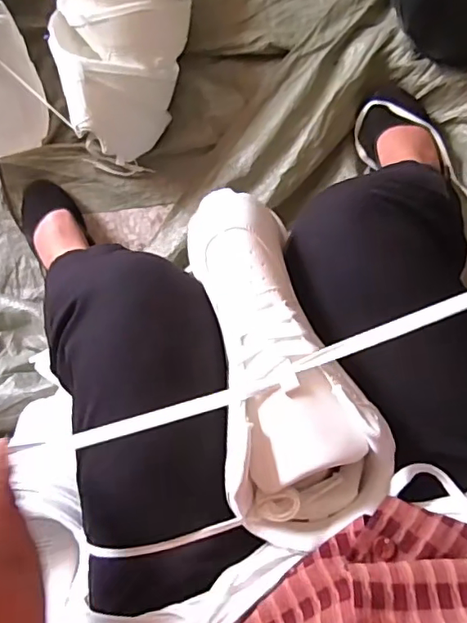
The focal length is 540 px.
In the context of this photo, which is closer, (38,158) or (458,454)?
(458,454)

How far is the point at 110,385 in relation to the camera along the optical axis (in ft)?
1.17

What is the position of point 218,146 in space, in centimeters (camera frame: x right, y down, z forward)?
(-2.3, -25.6, 83.4)

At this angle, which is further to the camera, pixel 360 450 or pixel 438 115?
pixel 438 115

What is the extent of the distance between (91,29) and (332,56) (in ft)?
1.17

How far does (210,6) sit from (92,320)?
2.252 feet

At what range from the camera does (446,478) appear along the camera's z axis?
0.34 metres

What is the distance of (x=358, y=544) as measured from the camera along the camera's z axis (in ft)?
1.05

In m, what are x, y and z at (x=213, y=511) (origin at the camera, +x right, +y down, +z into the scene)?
(-0.013, 0.128, 0.347)

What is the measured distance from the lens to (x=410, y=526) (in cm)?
32.1

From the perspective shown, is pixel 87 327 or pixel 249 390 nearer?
pixel 249 390

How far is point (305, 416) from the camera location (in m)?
0.33

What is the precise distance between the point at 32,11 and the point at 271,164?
46.2 cm

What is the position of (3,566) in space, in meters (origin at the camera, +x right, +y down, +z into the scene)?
(-0.121, 0.134, 0.285)

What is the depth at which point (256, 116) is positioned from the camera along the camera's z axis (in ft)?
2.73

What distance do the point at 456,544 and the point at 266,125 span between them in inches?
26.11

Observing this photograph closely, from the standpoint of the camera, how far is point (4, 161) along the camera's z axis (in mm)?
834

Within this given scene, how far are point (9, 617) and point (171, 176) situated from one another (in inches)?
26.61

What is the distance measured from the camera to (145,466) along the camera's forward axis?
1.130ft

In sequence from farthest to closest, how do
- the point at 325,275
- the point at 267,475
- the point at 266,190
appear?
the point at 266,190 > the point at 325,275 > the point at 267,475

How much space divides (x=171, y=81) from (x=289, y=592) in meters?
0.72

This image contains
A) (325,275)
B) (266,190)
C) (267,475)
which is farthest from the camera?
(266,190)

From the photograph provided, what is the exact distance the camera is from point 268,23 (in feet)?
2.79
